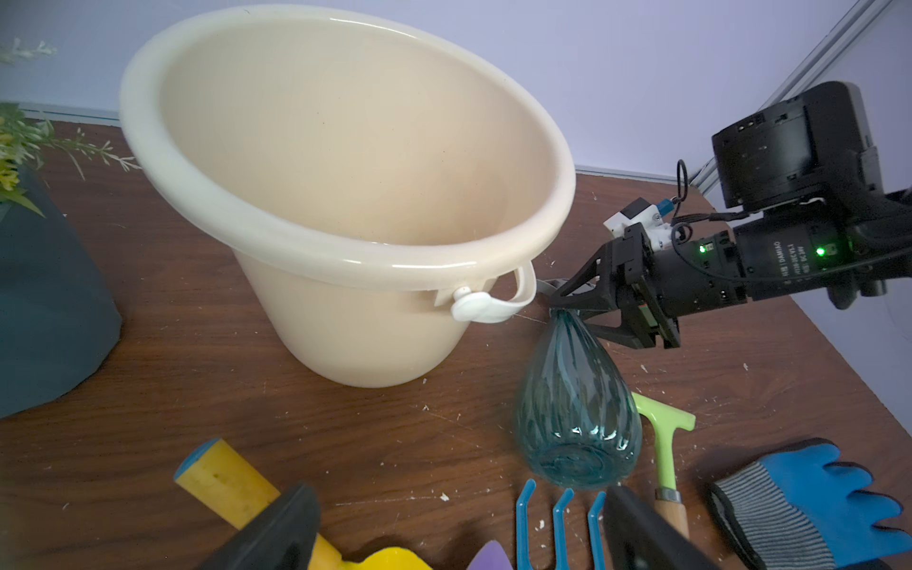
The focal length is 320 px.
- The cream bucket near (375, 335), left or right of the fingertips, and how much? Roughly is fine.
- Left: 4 cm
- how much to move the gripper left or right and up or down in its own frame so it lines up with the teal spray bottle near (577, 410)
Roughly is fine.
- Right: 9 cm and down: 7 cm
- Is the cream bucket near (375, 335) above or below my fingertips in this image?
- Above
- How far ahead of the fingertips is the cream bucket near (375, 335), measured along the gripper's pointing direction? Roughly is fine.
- 9 cm
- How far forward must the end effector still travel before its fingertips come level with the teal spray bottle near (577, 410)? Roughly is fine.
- 11 cm
